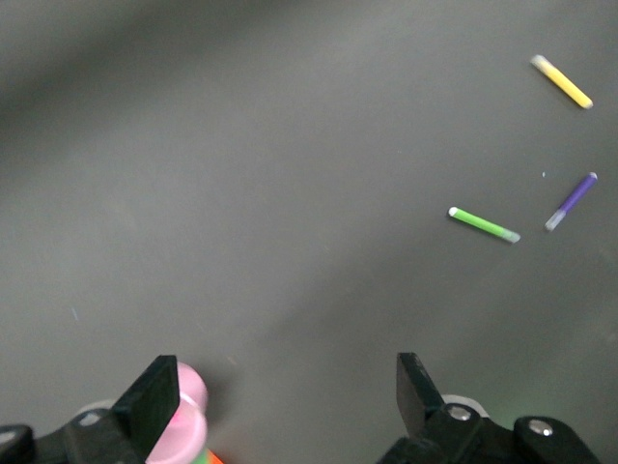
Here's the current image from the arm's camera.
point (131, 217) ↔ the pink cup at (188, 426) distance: 28 cm
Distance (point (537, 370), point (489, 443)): 66 cm
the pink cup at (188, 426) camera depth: 45 cm
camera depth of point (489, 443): 10 cm
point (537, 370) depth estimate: 63 cm
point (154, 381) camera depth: 13 cm
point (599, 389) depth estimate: 66 cm
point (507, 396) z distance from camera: 62 cm
